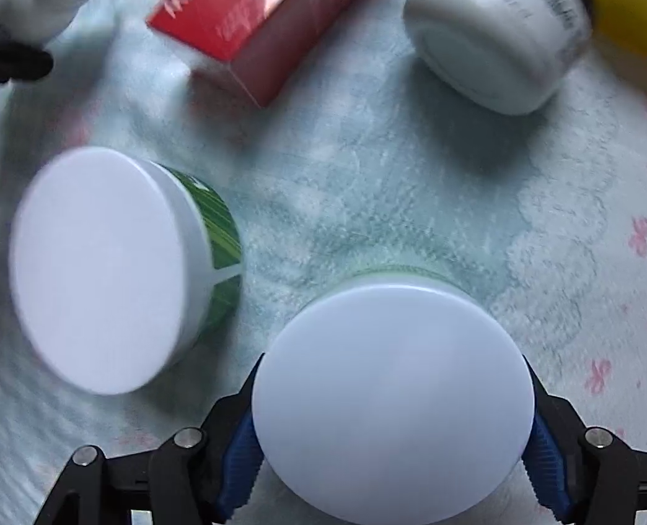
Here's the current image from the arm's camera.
[request] I need the actual distance from point (594, 338) to point (638, 121), not the on-screen one. Tell me briefly.
[reply] roughly 9 centimeters
[request] closer one? point (574, 465) / point (478, 65)
Tell me briefly.
[reply] point (574, 465)
[request] Is point (594, 338) at less than 20 centimeters from the camera? Yes or no?
[reply] Yes
[request] Compute the norm of the vector from point (478, 65) to point (215, 442). Tell me briefly.
[reply] ~12 centimeters
[request] Is point (466, 347) nearer to the point the photo was taken from than point (638, 121)? Yes or no?
[reply] Yes
[request] Is point (215, 442) further back in the scene than point (159, 81)? Yes or no?
[reply] No
[request] How long would a straight line from point (574, 465) to point (466, 347) be? Tell me briefly.
[reply] About 4 centimeters.
